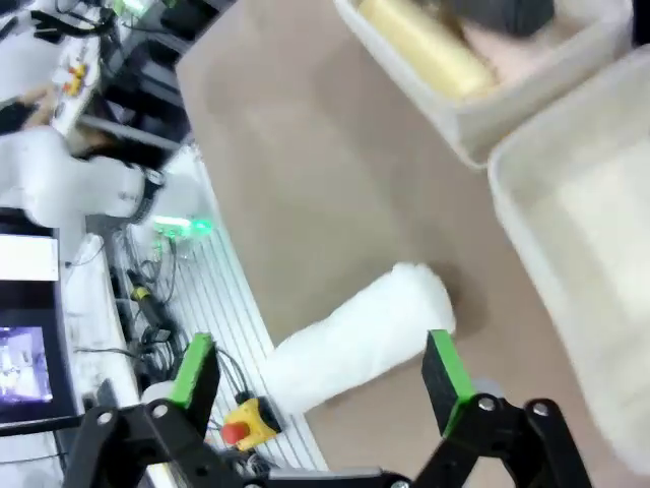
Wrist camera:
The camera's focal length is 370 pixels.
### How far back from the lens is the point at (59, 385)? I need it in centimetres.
76.9 cm.

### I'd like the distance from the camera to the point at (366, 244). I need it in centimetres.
42.2 cm.

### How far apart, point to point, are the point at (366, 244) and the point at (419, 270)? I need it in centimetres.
10.7 cm.

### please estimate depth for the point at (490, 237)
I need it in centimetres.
35.1 cm.

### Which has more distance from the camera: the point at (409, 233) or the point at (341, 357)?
The point at (409, 233).

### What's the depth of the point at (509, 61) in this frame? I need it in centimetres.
29.3 cm.

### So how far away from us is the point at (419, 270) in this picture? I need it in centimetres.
32.6 cm.

